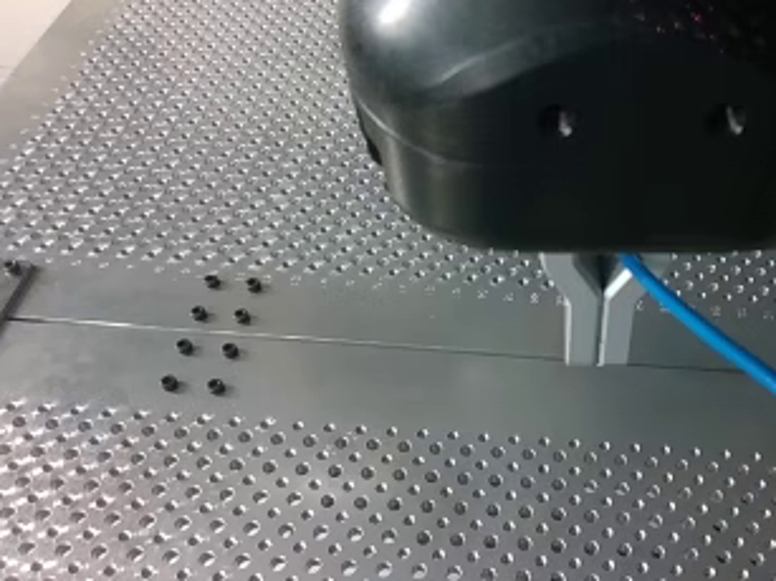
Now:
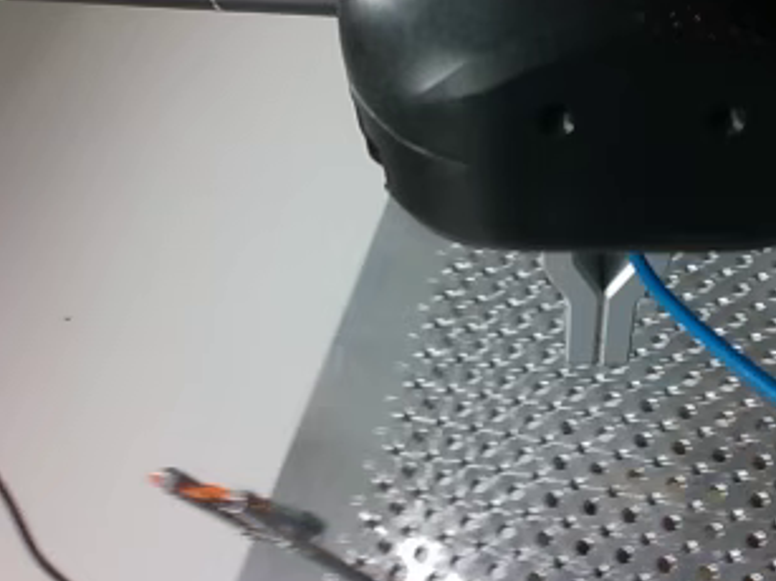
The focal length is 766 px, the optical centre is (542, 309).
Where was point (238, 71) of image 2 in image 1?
out of view
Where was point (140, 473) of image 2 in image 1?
out of view
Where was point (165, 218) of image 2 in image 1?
out of view
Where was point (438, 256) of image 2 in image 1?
out of view
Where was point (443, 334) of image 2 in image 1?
out of view
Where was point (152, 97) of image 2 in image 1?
out of view
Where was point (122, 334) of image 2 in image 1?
out of view
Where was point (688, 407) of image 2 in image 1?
out of view
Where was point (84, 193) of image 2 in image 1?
out of view
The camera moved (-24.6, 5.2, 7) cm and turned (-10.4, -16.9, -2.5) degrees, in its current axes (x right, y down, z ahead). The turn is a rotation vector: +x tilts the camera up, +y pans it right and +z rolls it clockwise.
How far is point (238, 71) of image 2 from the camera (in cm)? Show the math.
Same point in image 1: out of view, so can't triangulate
Estimated depth ≈ 62.1 cm
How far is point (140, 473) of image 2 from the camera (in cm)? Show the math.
Same point in image 1: out of view, so can't triangulate
Estimated depth ≈ 44.4 cm
